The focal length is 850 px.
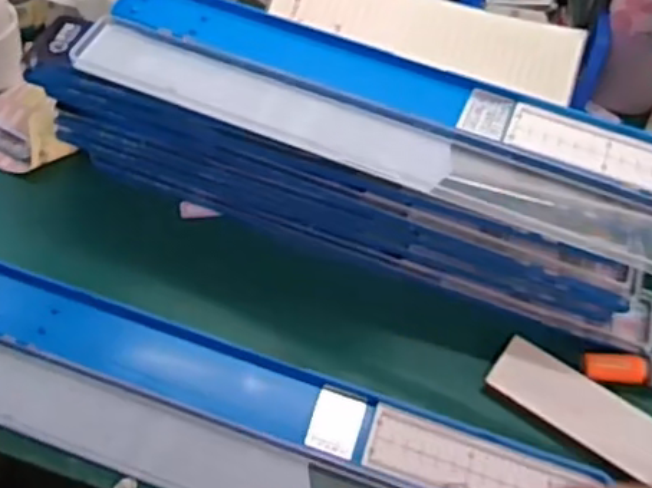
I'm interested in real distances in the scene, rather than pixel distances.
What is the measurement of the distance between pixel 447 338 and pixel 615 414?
0.402 ft

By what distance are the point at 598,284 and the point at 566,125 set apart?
0.350 feet

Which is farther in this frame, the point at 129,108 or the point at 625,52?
the point at 625,52

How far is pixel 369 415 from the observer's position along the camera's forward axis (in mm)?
564

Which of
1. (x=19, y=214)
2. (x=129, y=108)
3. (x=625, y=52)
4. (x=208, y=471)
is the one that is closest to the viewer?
(x=208, y=471)

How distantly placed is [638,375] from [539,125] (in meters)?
0.178

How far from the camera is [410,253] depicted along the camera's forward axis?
2.060ft

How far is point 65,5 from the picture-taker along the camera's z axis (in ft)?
2.395

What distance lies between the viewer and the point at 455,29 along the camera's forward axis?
0.698m

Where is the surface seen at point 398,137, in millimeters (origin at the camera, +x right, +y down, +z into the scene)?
(47, -71, 564)

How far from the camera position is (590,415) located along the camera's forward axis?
1.894ft

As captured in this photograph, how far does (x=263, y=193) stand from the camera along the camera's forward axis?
0.622 metres

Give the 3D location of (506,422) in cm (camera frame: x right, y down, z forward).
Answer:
(11.7, 11.7, 58.1)

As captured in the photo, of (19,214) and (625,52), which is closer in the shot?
(19,214)

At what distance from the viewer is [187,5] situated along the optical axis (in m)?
0.616

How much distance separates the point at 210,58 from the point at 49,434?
274 millimetres

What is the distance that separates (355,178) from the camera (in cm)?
58.1

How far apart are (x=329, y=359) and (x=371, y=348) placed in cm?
3.3

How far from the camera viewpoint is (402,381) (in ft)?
1.987

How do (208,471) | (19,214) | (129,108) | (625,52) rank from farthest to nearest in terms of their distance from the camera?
(625,52), (19,214), (129,108), (208,471)

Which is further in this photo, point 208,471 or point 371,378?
point 371,378

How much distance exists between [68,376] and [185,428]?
0.087 m

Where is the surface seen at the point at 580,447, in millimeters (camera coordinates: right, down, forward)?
(161, 129, 567)
